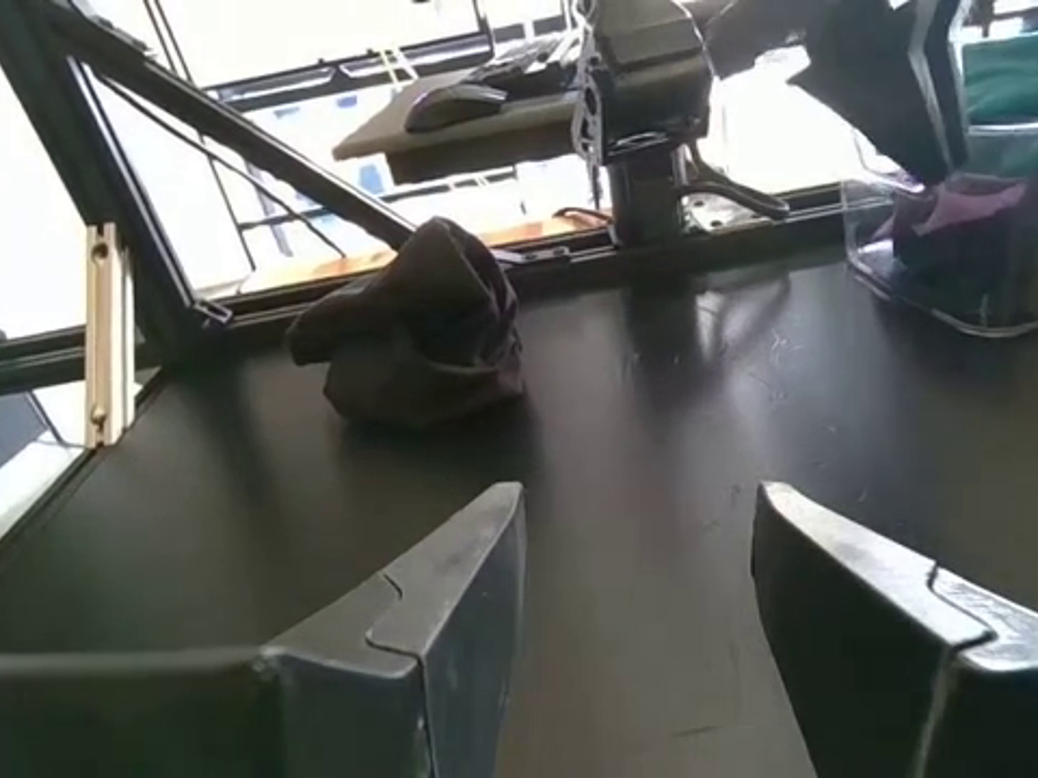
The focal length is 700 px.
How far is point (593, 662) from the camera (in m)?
0.232
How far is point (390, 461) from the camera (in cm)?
35.5
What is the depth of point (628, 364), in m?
0.400
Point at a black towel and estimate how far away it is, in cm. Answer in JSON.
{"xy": [414, 331], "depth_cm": 35.8}
